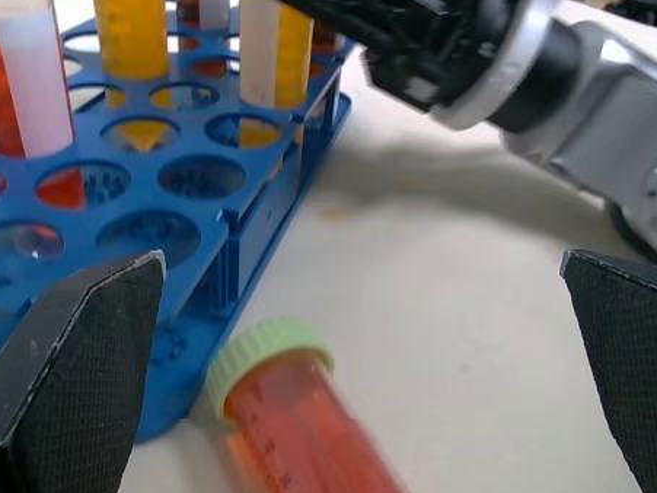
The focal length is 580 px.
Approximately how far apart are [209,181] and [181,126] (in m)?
0.03

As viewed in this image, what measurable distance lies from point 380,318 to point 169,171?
89 millimetres

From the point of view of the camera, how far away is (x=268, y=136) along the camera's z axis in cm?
22.1

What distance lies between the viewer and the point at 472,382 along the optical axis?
0.617ft

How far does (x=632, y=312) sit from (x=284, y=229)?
16.8cm

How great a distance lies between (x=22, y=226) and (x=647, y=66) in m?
0.23

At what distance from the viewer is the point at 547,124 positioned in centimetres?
23.5

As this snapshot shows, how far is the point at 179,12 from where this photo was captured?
0.29 meters

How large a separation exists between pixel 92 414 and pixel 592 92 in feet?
0.72

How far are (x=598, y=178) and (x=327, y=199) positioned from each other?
11.5 centimetres

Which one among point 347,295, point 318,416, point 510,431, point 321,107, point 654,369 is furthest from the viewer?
point 321,107

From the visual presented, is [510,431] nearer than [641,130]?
Yes

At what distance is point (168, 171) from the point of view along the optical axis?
18.9cm

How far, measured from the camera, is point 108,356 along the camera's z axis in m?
0.08

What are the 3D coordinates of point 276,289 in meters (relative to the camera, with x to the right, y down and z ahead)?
(-0.019, 0.016, 0.213)

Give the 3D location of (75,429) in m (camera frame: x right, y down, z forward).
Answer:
(-0.030, 0.021, 0.067)

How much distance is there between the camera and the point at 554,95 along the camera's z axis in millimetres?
226

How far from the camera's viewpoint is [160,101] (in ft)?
0.77

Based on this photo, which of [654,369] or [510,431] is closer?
[654,369]

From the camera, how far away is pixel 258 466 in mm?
146

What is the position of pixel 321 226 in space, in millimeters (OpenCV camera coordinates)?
(-3, -9, 246)

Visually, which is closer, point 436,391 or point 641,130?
point 436,391

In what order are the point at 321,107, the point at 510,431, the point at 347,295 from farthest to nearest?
the point at 321,107, the point at 347,295, the point at 510,431
